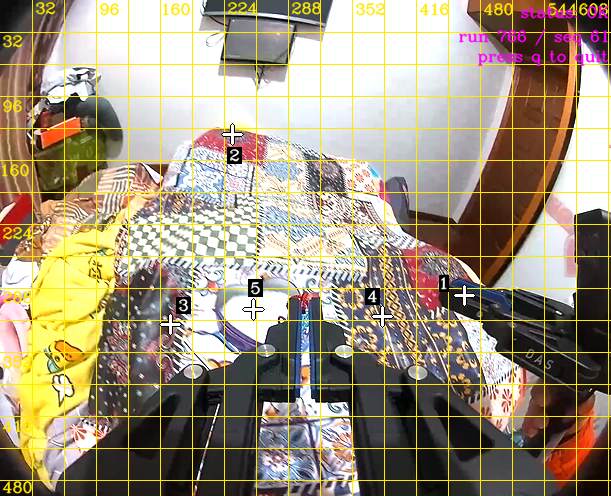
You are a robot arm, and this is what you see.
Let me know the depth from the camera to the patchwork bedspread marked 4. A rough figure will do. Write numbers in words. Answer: thirty-one centimetres
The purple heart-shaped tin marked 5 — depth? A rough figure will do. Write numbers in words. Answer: twenty-five centimetres
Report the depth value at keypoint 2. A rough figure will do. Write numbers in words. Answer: seventy centimetres
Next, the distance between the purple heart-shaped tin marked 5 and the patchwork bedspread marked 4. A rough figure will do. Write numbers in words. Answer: eighteen centimetres
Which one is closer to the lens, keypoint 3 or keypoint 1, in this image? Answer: keypoint 1
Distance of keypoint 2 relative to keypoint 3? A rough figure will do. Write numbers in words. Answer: sixty-seven centimetres
